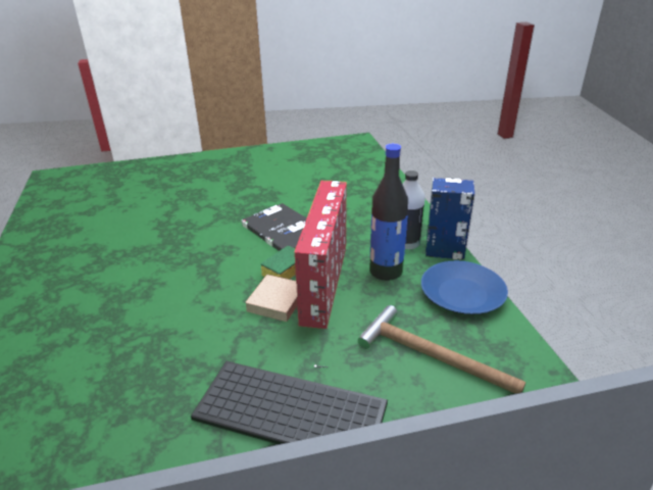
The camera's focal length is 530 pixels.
The distance between the lens and the hammer @ [436, 351] is 974 mm.
The sponge @ [280, 264] and the plate @ [464, 287] sit about 404 mm from each other.
The bottle @ [389, 221] has a depth from the camera of 1102 mm.
As for the plate @ [464, 287] and the spot at [367, 339], the farther away is the plate @ [464, 287].
In camera coordinates, the spot at [551, 409] has a depth of 644 mm.
The spot at [357, 341] appears at a camera distance of 1014 mm.
